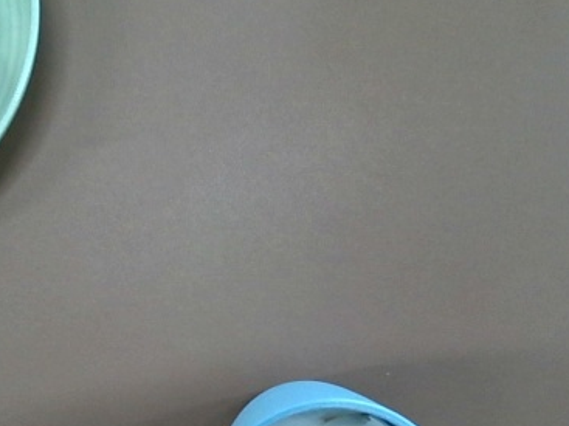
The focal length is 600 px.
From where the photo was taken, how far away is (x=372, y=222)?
0.283 meters

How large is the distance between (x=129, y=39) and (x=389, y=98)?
0.124 meters

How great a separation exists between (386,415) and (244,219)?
0.120m

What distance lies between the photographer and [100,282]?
0.269 metres

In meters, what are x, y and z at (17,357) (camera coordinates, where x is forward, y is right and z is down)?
(0.261, -0.123, 0.066)

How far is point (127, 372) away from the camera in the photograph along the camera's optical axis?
0.265 m

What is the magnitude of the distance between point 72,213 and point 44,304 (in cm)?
4.4

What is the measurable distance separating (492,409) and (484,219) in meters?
0.088

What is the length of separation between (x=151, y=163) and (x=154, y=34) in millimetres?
60

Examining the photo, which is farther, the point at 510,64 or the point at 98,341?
the point at 510,64

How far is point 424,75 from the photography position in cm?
29.4

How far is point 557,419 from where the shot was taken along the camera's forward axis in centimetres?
28.0

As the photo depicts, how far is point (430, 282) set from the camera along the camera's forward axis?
28.2 cm

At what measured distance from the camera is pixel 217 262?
0.275m

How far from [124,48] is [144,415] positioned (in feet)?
0.560

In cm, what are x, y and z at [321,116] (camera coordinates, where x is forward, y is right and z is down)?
(28.7, 1.6, -4.4)

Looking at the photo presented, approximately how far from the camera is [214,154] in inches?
11.06

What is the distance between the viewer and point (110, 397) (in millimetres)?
263

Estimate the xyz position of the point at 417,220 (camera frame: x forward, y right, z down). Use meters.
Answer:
(0.285, 0.061, 0.004)

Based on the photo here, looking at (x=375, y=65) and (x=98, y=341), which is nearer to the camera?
(x=98, y=341)

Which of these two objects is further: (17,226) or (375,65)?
(375,65)
